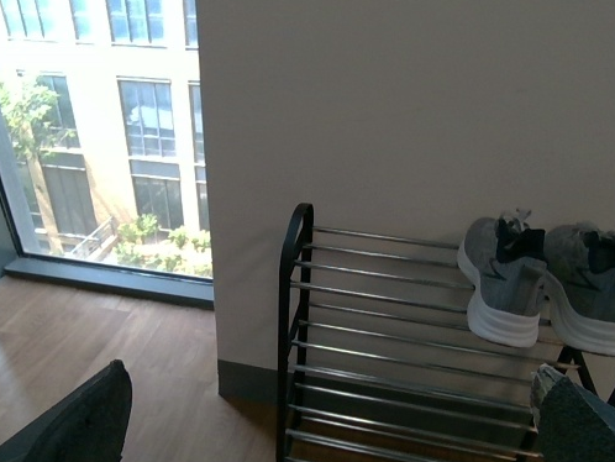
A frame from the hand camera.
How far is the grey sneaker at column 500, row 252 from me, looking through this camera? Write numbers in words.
Fifty-seven centimetres.
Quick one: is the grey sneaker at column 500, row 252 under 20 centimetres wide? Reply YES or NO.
YES.
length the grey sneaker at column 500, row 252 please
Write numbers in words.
Fifteen centimetres.
